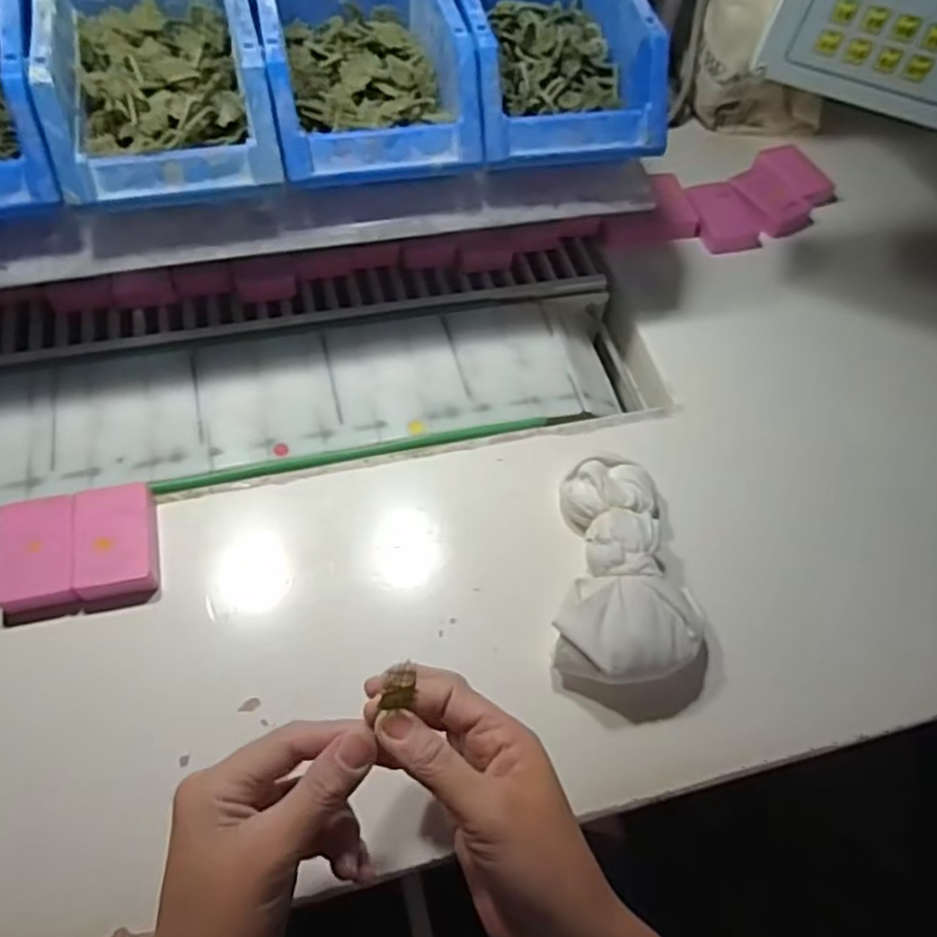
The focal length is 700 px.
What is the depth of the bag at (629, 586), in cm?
44.4
